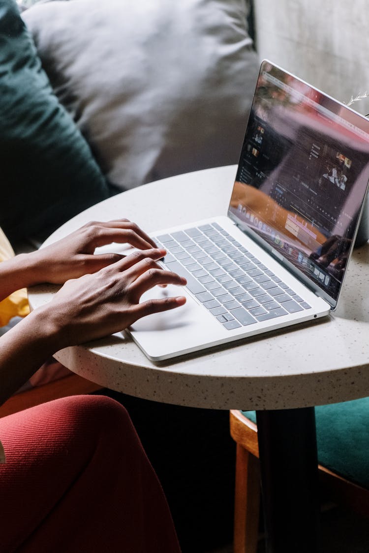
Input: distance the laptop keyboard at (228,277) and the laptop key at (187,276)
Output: ~0.06 metres
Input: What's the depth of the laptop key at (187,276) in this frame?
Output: ~1.30 metres
